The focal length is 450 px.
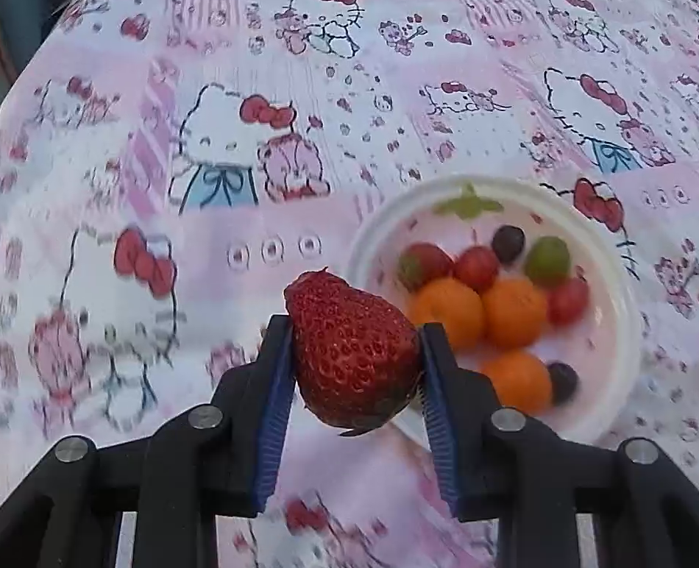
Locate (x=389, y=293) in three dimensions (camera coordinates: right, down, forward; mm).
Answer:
(24, 6, 276)

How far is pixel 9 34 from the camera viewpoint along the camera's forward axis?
0.954 feet

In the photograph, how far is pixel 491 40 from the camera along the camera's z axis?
0.406 metres

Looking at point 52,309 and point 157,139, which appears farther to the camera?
point 157,139

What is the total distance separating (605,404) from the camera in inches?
9.22

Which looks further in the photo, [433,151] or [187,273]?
[433,151]

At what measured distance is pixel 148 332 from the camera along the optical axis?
243mm

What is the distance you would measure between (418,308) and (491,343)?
50 mm

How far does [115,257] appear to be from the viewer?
0.812ft

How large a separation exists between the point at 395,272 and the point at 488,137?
0.474 ft

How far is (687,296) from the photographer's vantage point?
0.284 metres

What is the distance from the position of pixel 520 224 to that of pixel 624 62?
301 mm

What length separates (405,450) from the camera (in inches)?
8.98

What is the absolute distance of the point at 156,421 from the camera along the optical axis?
210 mm

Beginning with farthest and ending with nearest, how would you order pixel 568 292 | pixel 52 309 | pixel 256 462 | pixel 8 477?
pixel 568 292 → pixel 52 309 → pixel 8 477 → pixel 256 462

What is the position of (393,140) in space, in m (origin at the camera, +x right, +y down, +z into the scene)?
(0.033, -0.107, 0.327)

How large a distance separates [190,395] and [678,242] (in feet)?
1.191

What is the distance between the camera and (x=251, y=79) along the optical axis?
345 mm

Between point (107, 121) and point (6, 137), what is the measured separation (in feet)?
0.272

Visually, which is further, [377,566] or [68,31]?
[68,31]

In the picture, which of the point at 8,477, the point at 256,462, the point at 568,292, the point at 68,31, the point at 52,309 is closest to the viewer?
the point at 256,462

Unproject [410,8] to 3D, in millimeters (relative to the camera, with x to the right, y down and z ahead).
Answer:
(67, -298, 425)

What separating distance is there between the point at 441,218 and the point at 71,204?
25.0 cm
